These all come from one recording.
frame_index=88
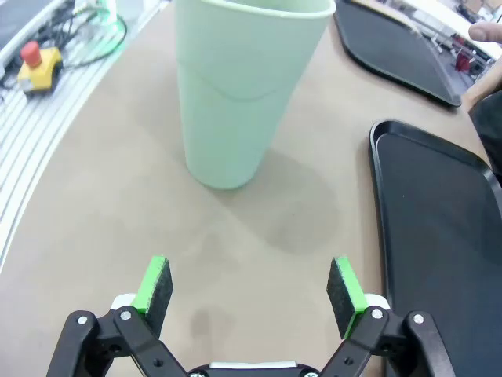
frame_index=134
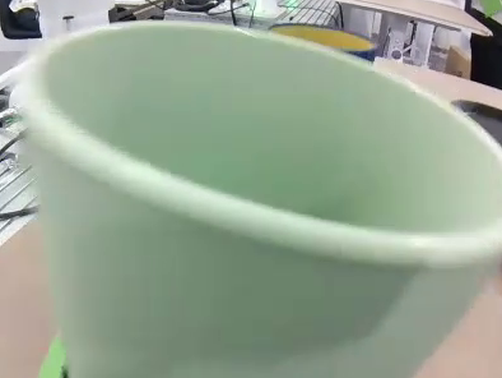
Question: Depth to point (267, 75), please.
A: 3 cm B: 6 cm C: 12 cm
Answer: C: 12 cm

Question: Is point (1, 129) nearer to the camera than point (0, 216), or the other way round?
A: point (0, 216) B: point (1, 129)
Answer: A: point (0, 216)

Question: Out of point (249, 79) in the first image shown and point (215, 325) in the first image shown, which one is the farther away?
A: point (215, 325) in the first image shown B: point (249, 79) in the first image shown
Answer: A: point (215, 325) in the first image shown

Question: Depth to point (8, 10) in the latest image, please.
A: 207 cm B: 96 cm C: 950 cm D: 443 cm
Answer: A: 207 cm

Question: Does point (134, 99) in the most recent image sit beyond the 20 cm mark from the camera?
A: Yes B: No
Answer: B: No

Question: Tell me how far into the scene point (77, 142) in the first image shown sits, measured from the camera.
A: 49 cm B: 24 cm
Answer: B: 24 cm

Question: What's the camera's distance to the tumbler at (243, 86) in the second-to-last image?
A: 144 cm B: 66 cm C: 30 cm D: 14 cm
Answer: D: 14 cm

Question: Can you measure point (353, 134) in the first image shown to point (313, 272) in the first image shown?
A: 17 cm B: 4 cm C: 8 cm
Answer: A: 17 cm

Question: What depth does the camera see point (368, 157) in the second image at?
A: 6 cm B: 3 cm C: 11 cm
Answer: C: 11 cm

